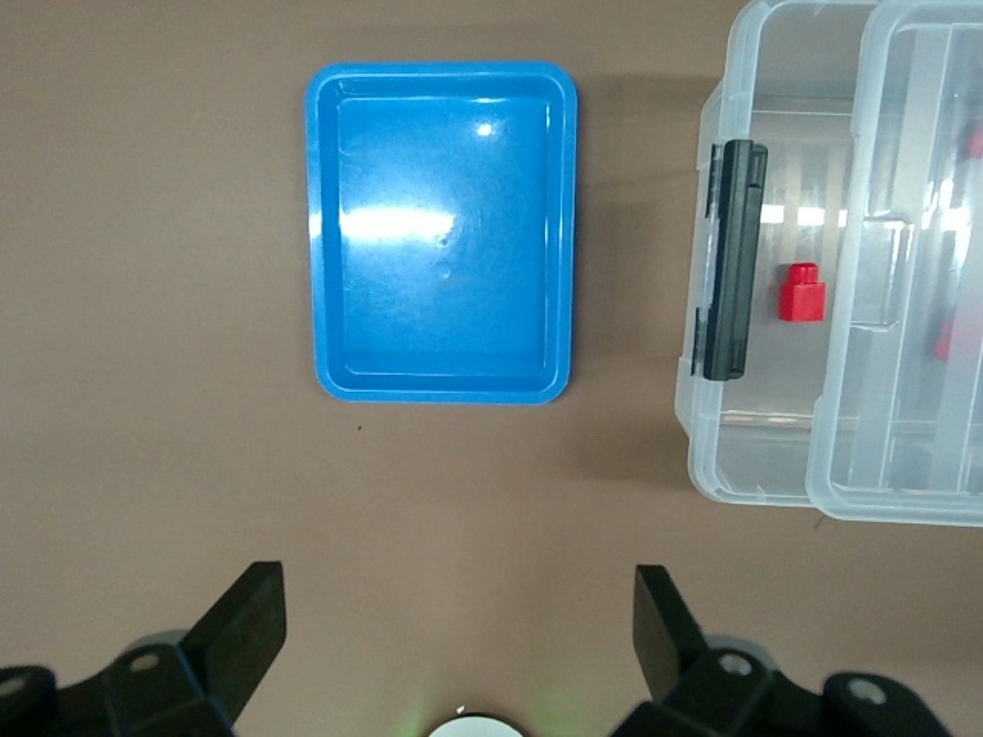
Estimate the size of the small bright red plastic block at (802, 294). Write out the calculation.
True size ≈ 5.8 cm
Opposite edges: (802, 263), (802, 321)
Apparent size = 321 − 263 = 58 px
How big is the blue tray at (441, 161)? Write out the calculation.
True size ≈ 32.8 cm
Opposite edges: (441, 63), (441, 401)
Apparent size = 401 − 63 = 338 px
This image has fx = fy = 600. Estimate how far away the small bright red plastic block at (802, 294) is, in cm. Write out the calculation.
Depth = focal length × true size / apparent size = 600 × 5.8 / 58 = 60.0 cm
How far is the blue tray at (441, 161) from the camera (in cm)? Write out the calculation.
Depth = focal length × true size / apparent size = 600 × 32.8 / 338 = 58.2 cm
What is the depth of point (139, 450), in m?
0.667
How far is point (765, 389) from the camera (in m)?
0.626
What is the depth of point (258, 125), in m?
0.603
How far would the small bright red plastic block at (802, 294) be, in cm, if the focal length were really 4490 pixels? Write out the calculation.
Depth = focal length × true size / apparent size = 4490 × 5.8 / 58 = 449.0 cm
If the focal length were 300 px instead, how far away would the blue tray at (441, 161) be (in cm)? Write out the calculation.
Depth = focal length × true size / apparent size = 300 × 32.8 / 338 = 29.1 cm
